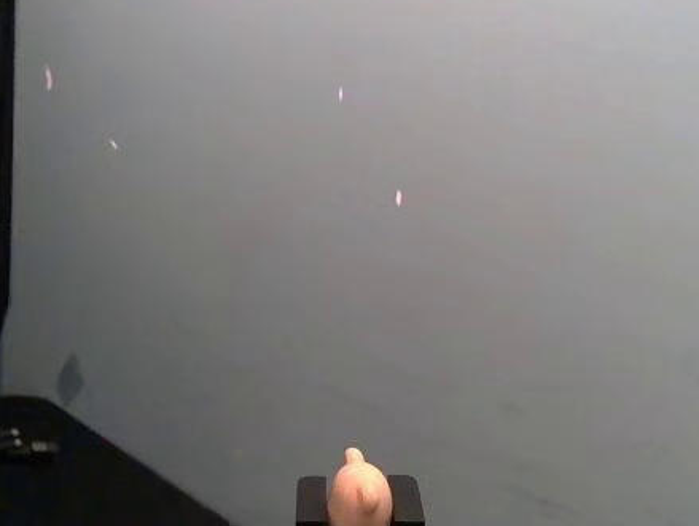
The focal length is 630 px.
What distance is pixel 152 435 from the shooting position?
722 mm

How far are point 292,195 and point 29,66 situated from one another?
56.0cm

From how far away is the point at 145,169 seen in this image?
2.402 feet

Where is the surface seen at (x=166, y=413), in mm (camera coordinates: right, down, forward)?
(-211, 173, 705)

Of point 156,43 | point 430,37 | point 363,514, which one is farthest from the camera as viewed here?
point 156,43

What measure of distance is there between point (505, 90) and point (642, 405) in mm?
241

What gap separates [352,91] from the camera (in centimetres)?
55.6

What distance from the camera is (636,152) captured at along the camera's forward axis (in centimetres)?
41.8

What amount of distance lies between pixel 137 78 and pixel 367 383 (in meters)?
0.465

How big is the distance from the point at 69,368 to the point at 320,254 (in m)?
0.466

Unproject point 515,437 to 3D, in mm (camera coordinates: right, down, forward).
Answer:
(122, 129, 461)

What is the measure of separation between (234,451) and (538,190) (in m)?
0.398

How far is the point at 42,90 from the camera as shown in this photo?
34.63 inches

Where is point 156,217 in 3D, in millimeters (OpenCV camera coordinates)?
(-222, -52, 719)

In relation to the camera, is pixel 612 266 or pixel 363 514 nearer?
pixel 363 514

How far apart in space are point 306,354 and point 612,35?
0.354 meters

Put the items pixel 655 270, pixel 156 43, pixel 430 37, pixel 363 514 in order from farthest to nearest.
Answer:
pixel 156 43
pixel 430 37
pixel 655 270
pixel 363 514

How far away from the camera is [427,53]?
1.681 ft

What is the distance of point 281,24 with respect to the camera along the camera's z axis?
0.608 m

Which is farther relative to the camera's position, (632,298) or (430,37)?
(430,37)

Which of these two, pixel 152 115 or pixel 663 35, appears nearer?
pixel 663 35

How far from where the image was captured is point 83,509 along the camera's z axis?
0.607 m

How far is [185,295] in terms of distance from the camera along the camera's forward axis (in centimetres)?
68.8
